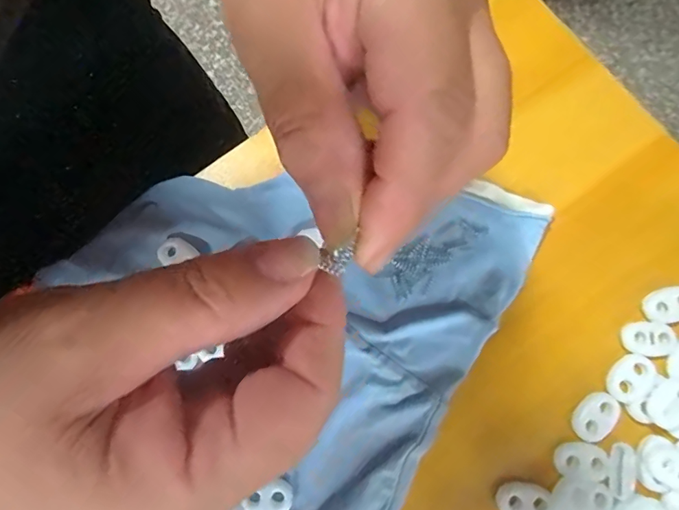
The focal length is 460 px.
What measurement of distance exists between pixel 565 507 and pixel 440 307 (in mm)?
92

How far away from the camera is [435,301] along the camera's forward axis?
0.706ft

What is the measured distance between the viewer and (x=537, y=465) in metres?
0.204

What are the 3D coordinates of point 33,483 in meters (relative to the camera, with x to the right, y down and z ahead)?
(-0.058, 0.043, 0.083)

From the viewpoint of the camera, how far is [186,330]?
10.0 cm

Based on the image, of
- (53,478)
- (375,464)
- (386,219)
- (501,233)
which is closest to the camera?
(53,478)

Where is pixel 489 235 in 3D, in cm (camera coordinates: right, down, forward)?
(7.0, -0.9, 22.0)

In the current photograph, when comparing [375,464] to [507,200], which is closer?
[375,464]

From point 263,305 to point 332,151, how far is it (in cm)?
4.1

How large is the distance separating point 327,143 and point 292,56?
0.025 meters

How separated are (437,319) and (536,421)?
0.205 feet

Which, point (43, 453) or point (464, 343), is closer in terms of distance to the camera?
point (43, 453)

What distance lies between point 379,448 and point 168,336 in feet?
0.429

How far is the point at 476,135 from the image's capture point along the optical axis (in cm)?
11.4

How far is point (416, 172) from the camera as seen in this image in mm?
104

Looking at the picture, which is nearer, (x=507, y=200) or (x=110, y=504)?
(x=110, y=504)

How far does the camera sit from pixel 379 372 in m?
0.204

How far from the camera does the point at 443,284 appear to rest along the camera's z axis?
0.713 ft

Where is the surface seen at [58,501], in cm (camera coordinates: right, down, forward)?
(-5.3, 4.7, 8.3)

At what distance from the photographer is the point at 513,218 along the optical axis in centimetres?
21.8

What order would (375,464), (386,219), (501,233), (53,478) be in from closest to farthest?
(53,478) → (386,219) → (375,464) → (501,233)

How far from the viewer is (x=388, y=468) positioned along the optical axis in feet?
0.643
